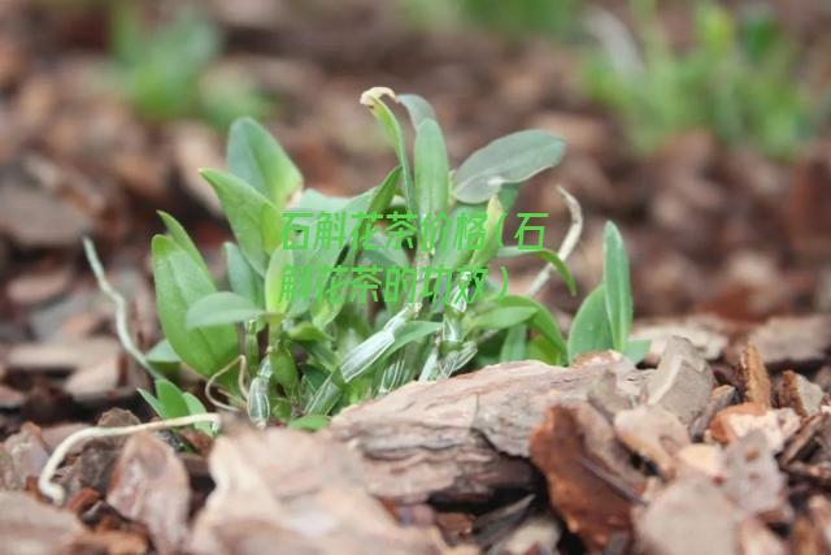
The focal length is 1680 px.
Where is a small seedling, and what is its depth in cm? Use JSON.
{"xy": [338, 264], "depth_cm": 38.2}
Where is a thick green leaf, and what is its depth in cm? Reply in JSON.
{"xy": [179, 300], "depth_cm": 37.1}
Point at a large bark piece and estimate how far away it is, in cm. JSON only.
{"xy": [456, 432], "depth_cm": 34.0}
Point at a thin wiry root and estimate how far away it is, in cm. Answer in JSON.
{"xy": [105, 433], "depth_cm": 34.4}
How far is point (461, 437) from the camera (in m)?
0.340
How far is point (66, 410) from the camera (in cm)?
43.7
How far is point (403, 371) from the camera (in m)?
0.376
